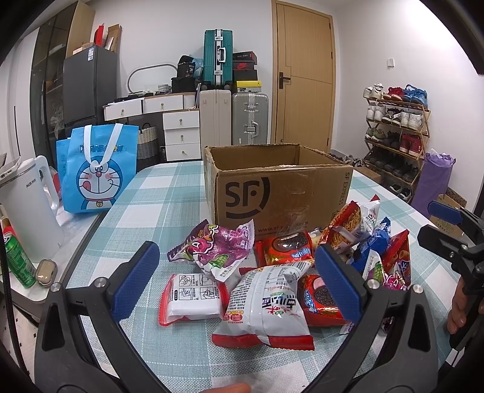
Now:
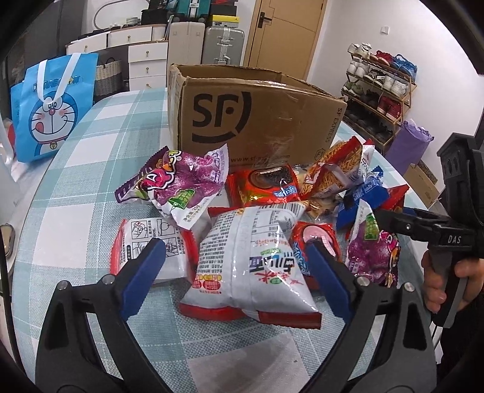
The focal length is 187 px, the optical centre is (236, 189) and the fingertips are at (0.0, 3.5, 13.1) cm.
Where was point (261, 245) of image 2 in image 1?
[271, 290]
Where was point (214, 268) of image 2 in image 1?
[239, 306]
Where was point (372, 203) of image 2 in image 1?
[379, 252]
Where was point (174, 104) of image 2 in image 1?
[210, 186]
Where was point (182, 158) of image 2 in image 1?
[219, 231]
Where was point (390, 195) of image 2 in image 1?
[390, 244]
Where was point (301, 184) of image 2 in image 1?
[316, 245]
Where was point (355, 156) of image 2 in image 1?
[356, 217]
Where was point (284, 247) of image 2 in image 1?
[287, 291]
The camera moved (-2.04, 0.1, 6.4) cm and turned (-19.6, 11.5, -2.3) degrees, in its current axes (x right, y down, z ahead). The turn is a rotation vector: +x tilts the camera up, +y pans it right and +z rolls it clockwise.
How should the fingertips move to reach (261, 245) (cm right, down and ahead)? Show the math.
Same point in image 1: (271, 290)
Lens distortion: too large to triangulate
Estimated depth ≈ 11.7 cm
Right of the camera ≈ 1.6 cm
Down from the camera ≈ 3.7 cm
From the fingertips = (right, down, depth) - fingertips = (1.6, 3.7, 11.7) - (0.0, 3.5, 13.1) = (1.6, 0.2, -1.4) cm
If I closed now, would that point be between the fingertips? yes
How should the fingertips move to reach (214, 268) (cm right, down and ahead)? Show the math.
Same point in image 1: (239, 306)
Lens distortion: too large to triangulate
Estimated depth ≈ 11.9 cm
Right of the camera ≈ -1.5 cm
Down from the camera ≈ 5.4 cm
From the fingertips = (right, down, depth) - fingertips = (-1.5, 5.4, 11.9) - (0.0, 3.5, 13.1) = (-1.5, 1.9, -1.2) cm
If I closed now, would that point be between the fingertips? maybe
